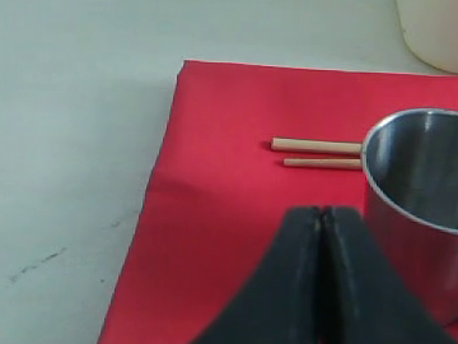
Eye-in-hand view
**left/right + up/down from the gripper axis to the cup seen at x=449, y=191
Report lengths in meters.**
The in-plane displacement from the gripper axis to the cup seen at x=449, y=191 amounts to 0.064 meters to the right and 0.090 meters down.

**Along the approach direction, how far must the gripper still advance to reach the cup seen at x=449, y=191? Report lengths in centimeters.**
17.7 centimeters forward.

